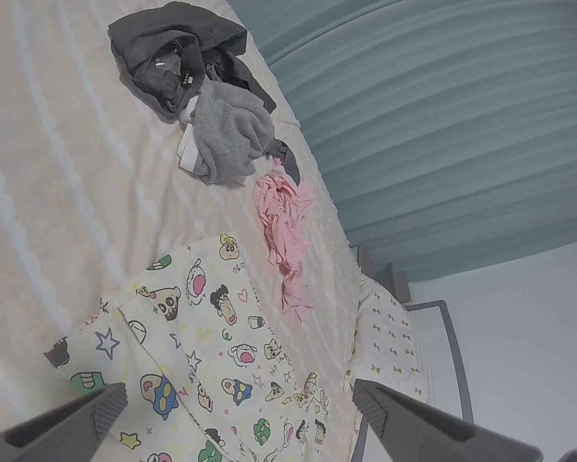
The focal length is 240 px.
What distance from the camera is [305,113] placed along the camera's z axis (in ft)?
4.74

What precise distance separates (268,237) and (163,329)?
33.0 cm

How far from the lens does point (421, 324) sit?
1219 millimetres

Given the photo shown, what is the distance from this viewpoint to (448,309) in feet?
4.20

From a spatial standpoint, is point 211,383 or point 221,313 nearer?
point 211,383

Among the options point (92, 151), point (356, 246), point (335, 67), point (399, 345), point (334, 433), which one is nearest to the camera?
point (92, 151)

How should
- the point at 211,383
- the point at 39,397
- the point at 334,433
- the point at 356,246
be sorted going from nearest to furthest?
the point at 39,397 < the point at 211,383 < the point at 334,433 < the point at 356,246

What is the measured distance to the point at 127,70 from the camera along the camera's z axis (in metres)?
0.28

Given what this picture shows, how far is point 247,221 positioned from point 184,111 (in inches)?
9.13

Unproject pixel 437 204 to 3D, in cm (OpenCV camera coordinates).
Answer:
(94.0, -18.5, 145.3)

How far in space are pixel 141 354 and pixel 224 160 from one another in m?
0.30

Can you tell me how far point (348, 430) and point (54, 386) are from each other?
88.4 cm

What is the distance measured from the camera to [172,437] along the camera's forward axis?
0.569 feet

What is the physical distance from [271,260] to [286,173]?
0.929ft

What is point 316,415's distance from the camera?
1.573 ft

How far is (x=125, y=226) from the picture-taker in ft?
0.77

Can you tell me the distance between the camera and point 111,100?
263mm

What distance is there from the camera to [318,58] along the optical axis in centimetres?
128.9

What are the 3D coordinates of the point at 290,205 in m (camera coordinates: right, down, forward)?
(0.004, -0.059, 0.562)

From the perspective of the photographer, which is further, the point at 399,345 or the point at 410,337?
the point at 410,337

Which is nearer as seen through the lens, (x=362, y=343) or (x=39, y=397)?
(x=39, y=397)

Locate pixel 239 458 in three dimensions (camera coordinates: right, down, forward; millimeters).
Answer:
(-52, 306, 236)

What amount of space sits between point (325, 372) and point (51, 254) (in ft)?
2.19
